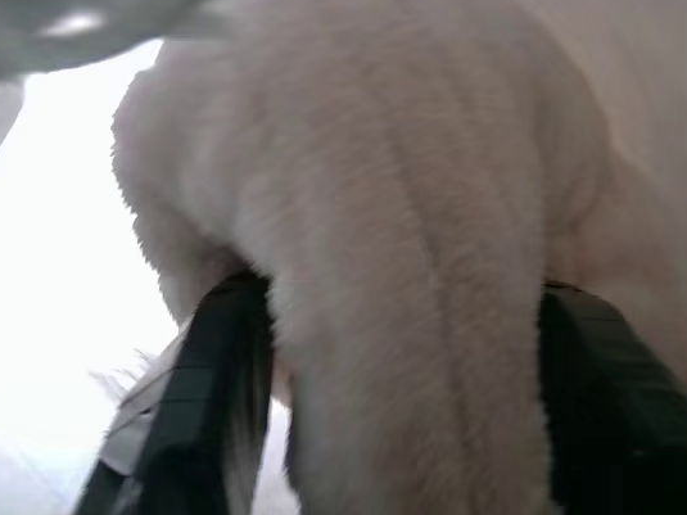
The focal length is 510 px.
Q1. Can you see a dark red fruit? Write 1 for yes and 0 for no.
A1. 0

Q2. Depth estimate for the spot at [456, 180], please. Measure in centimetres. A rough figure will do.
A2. approximately 6 cm

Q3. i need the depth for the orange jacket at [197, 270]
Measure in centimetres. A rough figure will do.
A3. This image doesn't seem to have an orange jacket in it.

